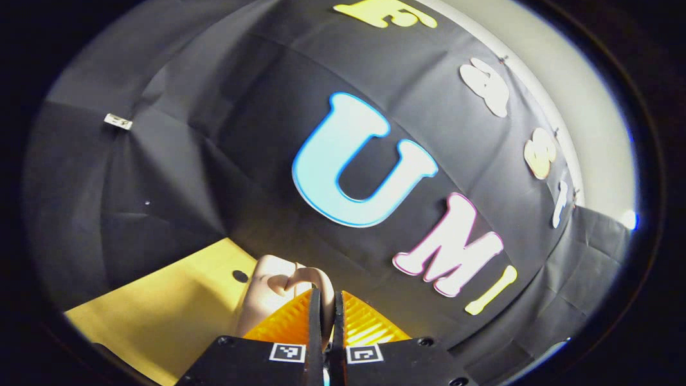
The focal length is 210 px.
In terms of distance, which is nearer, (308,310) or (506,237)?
(308,310)

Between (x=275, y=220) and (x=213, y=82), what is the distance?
1.671 ft

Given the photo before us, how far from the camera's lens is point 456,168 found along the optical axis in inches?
21.08

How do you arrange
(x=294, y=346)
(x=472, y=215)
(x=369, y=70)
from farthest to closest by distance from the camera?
(x=472, y=215) > (x=369, y=70) > (x=294, y=346)

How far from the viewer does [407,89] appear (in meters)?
0.49

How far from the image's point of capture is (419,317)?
0.63 m

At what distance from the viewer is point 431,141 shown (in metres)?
0.52

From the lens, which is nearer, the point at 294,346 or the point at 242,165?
the point at 294,346

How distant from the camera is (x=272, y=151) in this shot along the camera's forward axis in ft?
1.66

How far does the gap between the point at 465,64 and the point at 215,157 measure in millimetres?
889

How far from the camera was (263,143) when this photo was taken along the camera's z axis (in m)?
0.50

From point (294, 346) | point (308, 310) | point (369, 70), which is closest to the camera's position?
point (294, 346)

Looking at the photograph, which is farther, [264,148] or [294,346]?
[264,148]

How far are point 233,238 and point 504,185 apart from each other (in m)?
0.96

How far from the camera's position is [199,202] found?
573 mm

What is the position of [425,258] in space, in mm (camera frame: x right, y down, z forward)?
(251, 220, 564)

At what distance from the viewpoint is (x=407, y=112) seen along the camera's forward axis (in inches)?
19.71

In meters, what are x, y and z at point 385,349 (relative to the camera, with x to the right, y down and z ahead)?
(0.018, 0.069, 0.058)

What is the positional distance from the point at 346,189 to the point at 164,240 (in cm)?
68.3

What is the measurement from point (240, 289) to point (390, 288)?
18.22 inches

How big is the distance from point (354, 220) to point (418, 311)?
489mm

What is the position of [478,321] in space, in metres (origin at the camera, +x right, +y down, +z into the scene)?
(0.676, 0.701, 0.650)

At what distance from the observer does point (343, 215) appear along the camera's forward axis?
0.53 m
